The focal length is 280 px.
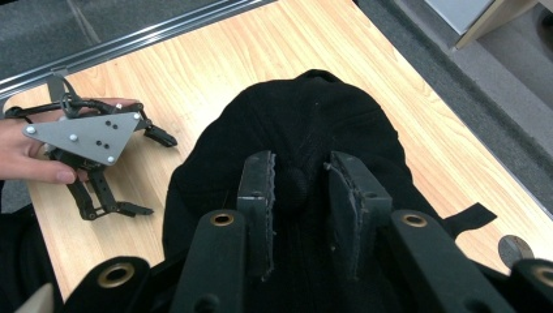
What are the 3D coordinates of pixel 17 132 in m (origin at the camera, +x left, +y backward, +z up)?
(0.260, -0.283, 0.024)

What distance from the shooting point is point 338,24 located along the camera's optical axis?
0.522 m

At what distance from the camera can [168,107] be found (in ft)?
1.392

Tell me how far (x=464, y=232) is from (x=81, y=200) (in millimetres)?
478

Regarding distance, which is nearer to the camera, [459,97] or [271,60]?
[271,60]

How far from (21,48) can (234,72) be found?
1.209m

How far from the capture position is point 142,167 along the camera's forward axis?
384mm

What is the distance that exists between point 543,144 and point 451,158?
1150 mm

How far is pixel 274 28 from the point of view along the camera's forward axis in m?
0.504

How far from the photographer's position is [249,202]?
0.251 feet

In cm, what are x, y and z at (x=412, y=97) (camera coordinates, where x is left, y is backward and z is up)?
(-22.9, -47.2, 9.9)

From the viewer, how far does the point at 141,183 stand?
0.375 meters

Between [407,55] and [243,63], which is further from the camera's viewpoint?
[407,55]

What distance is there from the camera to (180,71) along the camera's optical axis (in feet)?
1.482

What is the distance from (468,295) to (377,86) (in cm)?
47.0

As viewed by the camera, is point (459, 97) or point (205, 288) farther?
point (459, 97)

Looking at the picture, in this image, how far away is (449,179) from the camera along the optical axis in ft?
1.371
